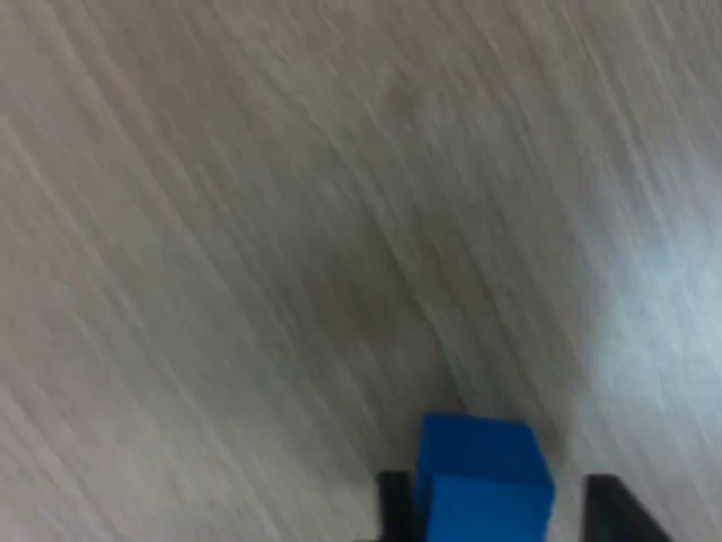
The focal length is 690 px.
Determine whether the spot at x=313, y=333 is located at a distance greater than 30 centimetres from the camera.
No.
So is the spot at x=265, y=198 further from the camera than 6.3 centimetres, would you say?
Yes.
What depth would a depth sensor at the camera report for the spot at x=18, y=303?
Relative to the camera, the spot at x=18, y=303 sits at a depth of 15.7 centimetres.
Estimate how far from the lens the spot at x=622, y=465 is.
The distance between the lens and the spot at x=622, y=465 is 17.1 centimetres.
